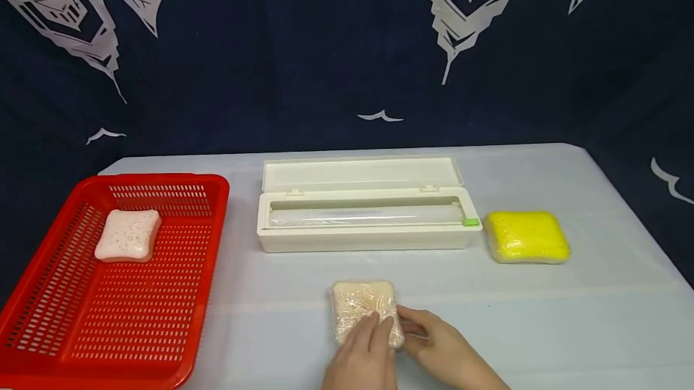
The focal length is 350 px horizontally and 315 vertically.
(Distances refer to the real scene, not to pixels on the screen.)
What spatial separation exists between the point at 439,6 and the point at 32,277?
2.350ft

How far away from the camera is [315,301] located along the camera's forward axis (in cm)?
55.2

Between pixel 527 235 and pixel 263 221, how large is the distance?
407mm

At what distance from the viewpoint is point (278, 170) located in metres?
0.601

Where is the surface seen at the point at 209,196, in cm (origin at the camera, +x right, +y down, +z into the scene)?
(-23.1, 0.3, 56.4)

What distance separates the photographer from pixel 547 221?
59.7 cm

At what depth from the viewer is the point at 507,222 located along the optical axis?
60.1cm

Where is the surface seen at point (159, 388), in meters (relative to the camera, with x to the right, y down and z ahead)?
(-0.210, 0.242, 0.370)

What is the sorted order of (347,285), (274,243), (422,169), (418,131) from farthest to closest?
(418,131), (422,169), (274,243), (347,285)

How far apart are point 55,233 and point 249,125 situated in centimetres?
38.1

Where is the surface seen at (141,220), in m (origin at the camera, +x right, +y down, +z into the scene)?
(-0.355, 0.050, 0.561)

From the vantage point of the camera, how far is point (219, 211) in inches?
20.77

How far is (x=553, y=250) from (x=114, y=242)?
0.695 m

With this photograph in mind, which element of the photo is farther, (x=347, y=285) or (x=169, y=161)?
(x=169, y=161)

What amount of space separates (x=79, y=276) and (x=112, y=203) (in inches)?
5.71

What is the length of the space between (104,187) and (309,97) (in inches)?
15.87

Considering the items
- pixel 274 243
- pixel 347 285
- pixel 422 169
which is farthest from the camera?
pixel 422 169

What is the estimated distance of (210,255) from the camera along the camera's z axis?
1.549ft

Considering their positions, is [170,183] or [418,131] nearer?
[170,183]

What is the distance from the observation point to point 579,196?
2.298 ft

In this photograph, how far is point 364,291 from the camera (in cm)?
51.6

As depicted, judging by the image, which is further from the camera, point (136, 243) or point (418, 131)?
point (418, 131)

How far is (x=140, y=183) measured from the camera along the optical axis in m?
0.563
